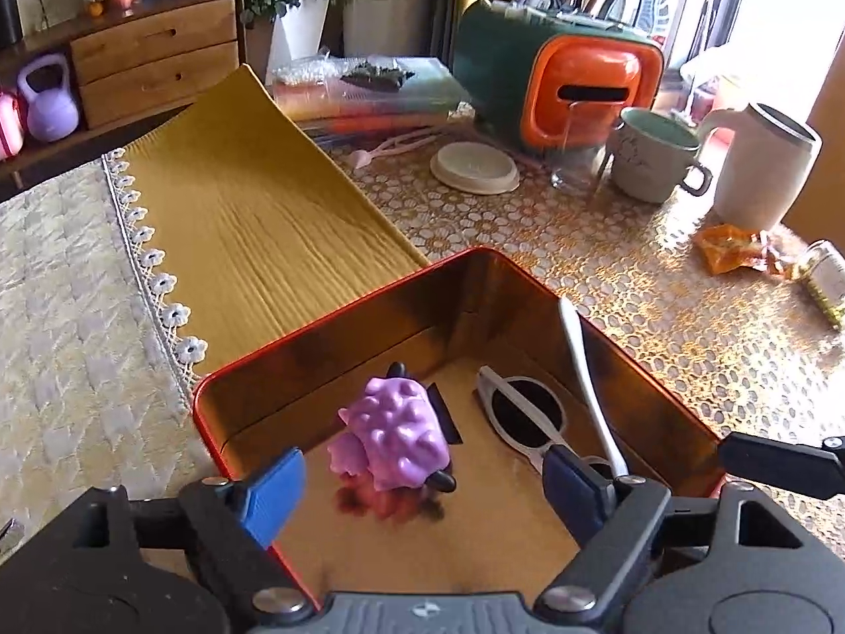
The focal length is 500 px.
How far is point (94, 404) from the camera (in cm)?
24.8
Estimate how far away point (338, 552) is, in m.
0.218
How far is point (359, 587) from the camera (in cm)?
20.8
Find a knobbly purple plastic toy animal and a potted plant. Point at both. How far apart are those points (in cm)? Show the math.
Knobbly purple plastic toy animal: at (395, 439), depth: about 20.1 cm
Potted plant: at (284, 6), depth: about 118.9 cm
Gap across the image: about 109.0 cm
Depth gap = 118.9 - 20.1 = 98.8 cm
Total distance = sqrt(gap across the image^2 + depth gap^2) = sqrt(109.0^2 + 98.8^2) = 147.1 cm
